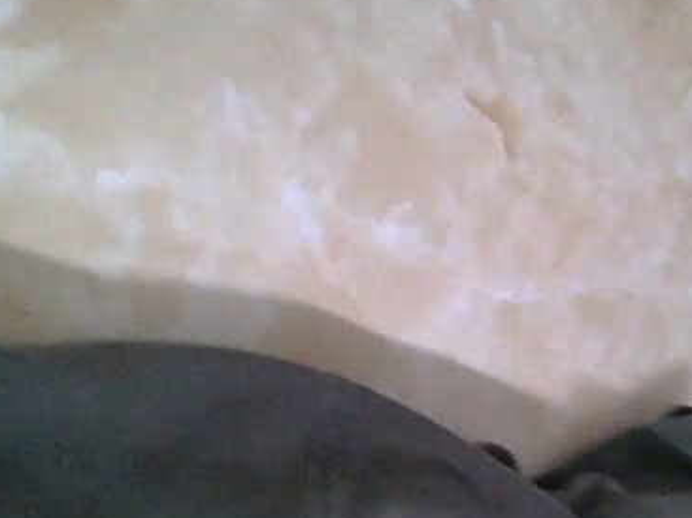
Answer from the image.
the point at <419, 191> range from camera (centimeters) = 23.3
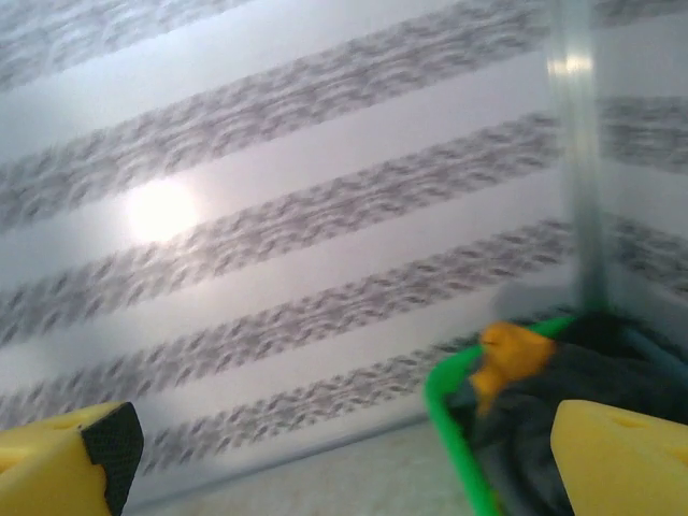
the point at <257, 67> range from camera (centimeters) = 44.7
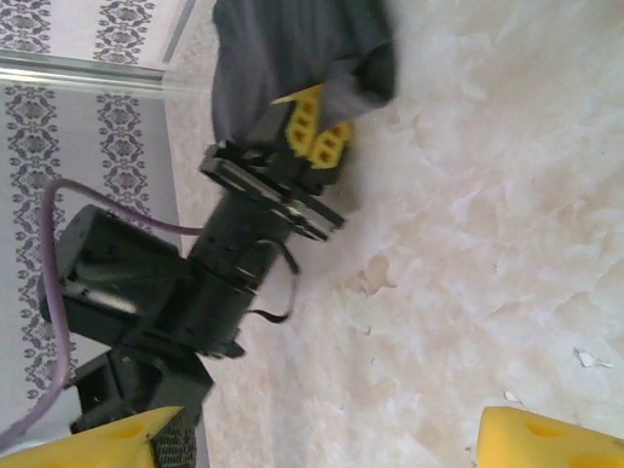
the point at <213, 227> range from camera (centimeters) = 32.1
